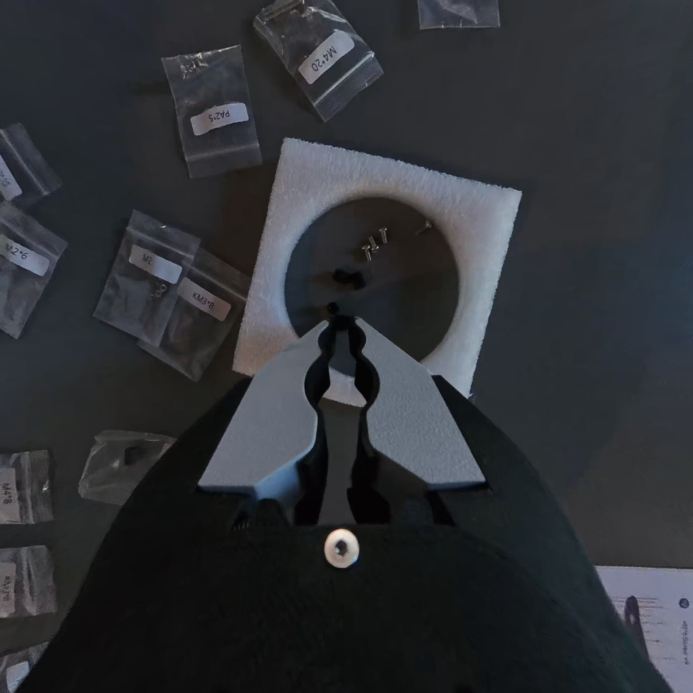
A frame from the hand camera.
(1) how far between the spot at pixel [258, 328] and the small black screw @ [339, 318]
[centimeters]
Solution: 4.1cm.
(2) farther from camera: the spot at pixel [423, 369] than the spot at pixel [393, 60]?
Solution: Nope.
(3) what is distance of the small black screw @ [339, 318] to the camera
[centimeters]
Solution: 15.1cm.
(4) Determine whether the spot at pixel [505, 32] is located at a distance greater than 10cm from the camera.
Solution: Yep.
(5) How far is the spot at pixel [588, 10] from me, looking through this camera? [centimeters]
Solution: 14.5cm.
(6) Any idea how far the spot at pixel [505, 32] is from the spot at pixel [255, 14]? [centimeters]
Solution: 12.8cm.
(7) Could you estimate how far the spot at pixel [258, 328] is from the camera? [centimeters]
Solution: 14.4cm.
